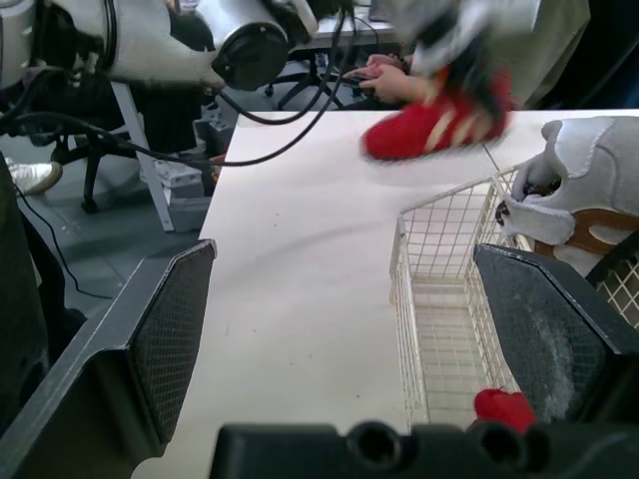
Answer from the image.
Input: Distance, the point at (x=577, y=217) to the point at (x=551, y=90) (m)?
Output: 0.860 m
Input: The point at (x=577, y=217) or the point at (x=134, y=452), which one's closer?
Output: the point at (x=134, y=452)
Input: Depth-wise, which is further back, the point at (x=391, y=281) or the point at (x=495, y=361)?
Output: the point at (x=391, y=281)
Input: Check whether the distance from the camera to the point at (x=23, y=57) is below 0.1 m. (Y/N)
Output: N
